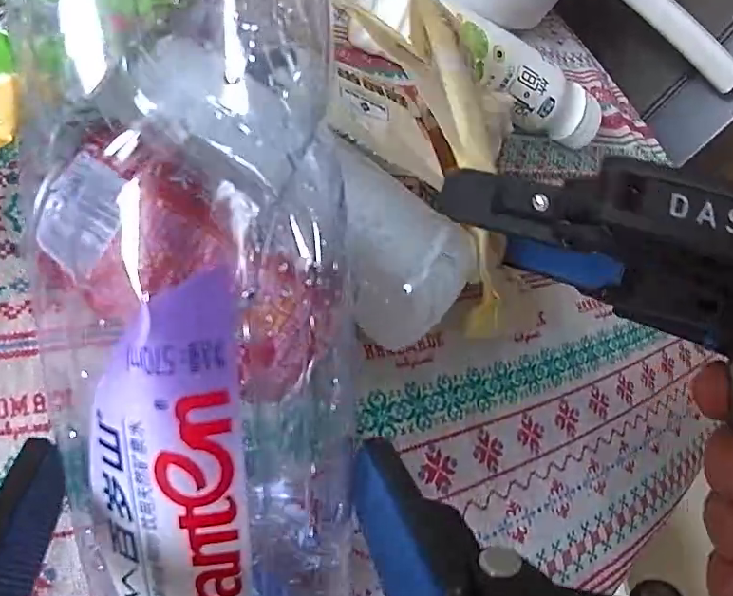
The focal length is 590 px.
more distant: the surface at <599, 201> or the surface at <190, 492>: the surface at <599, 201>
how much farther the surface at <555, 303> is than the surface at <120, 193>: 20.4 cm
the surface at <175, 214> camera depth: 8.4 cm
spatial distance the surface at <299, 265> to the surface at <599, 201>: 8.6 cm
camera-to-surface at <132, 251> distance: 8.4 cm
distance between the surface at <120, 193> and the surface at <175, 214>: 1.0 cm
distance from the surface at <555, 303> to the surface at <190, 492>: 24.0 cm
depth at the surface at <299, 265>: 9.3 cm
